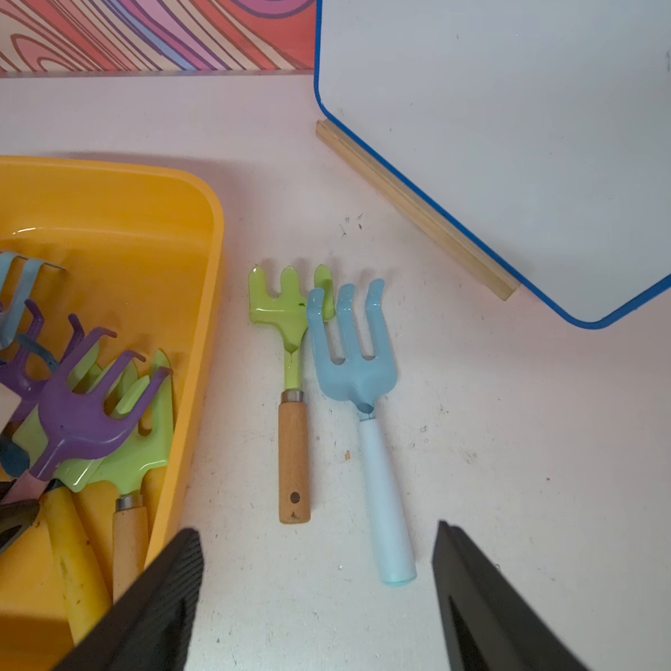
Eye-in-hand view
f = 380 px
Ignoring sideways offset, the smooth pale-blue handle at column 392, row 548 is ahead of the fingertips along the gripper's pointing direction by 10.6 cm.
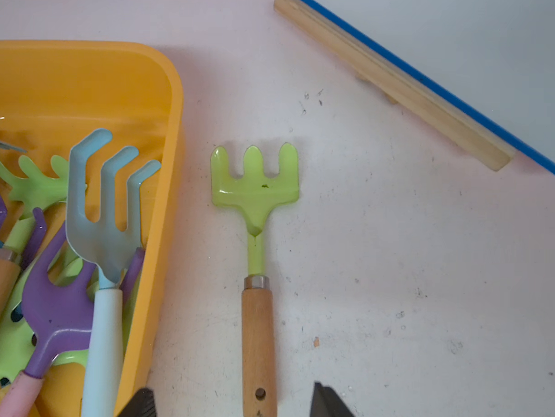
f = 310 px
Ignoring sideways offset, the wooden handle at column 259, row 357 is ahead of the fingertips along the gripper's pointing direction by 8.5 cm.
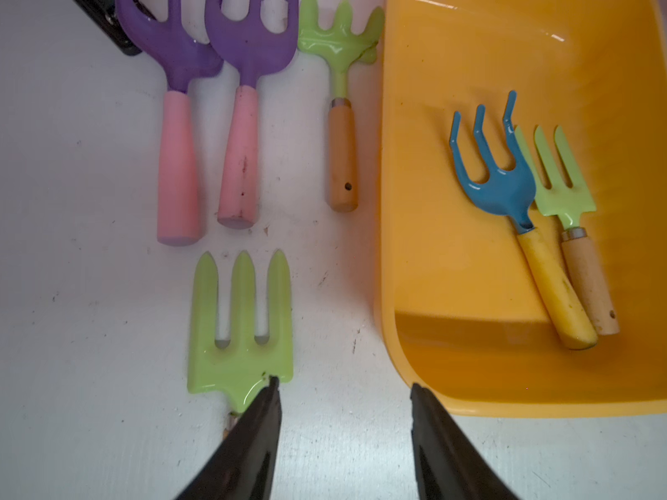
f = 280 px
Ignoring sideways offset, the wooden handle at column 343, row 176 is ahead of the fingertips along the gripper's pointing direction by 15.3 cm.
